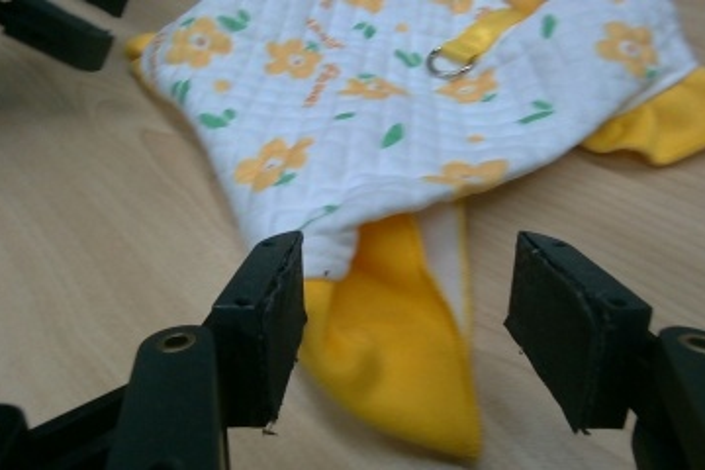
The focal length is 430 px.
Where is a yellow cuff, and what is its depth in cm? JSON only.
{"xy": [690, 116], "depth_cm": 17.4}
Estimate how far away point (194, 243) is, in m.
0.168
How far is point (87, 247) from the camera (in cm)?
17.2
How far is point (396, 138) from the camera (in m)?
0.166
